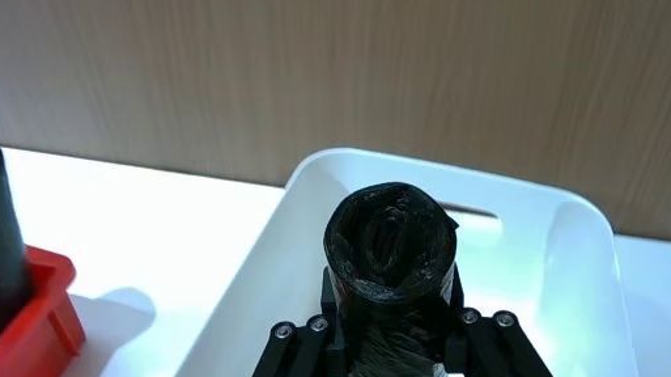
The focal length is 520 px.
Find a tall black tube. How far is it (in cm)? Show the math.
Pixel: (390, 238)
Opposite edges: (333, 288), (452, 279)
Span in the image = √((452 - 333)² + (288 - 279)²) = 119 px
True span ≈ 3.1 cm
Depth = focal length · true span / span in the image = 520 · 3.1 / 119 = 13.5 cm
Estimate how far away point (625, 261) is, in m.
0.422
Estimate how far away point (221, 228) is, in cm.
43.7
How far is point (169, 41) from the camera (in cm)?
40.8
